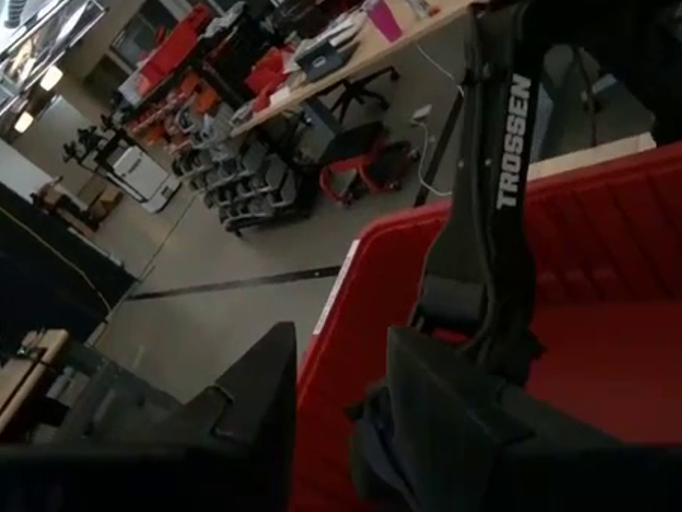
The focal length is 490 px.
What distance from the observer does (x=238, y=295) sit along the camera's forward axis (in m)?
3.351

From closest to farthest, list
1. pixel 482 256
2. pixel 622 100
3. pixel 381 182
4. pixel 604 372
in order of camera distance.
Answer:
pixel 482 256 < pixel 604 372 < pixel 622 100 < pixel 381 182

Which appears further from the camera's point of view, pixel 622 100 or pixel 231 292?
pixel 231 292

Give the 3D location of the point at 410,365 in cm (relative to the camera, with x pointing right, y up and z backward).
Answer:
(1.2, -2.0, -8.8)

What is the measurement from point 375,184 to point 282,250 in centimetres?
90.5

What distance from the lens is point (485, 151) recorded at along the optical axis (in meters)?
0.347

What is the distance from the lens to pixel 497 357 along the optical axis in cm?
33.0

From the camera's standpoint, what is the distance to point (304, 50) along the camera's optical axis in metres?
2.396

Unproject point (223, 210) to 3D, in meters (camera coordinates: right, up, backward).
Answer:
(-0.911, 0.353, -3.702)

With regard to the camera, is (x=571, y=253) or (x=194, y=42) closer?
(x=571, y=253)

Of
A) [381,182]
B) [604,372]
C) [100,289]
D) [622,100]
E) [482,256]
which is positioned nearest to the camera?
[482,256]

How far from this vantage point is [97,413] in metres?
2.850

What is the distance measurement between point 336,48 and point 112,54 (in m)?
3.916

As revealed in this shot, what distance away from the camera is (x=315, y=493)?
55.5 cm

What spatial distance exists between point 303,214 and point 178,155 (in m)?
0.987

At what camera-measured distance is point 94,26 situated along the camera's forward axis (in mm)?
4954

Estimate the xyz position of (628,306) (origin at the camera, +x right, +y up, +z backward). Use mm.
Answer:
(337, -60, -601)

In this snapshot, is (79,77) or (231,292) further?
(79,77)

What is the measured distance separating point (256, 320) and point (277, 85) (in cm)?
140.1

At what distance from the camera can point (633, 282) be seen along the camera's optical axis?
1.886 feet

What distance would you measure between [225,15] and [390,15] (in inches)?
59.50

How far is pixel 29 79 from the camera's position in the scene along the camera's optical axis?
4.871 meters

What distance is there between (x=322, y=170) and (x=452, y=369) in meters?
3.000
